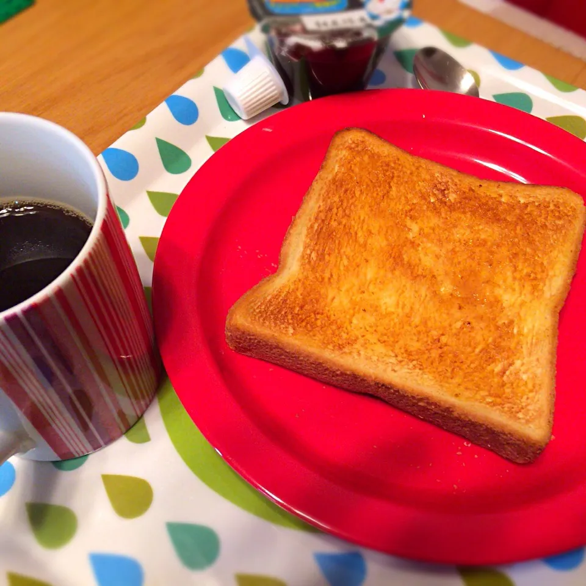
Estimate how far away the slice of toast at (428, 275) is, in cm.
28.6
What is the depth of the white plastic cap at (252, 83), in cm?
34.4
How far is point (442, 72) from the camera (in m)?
0.374
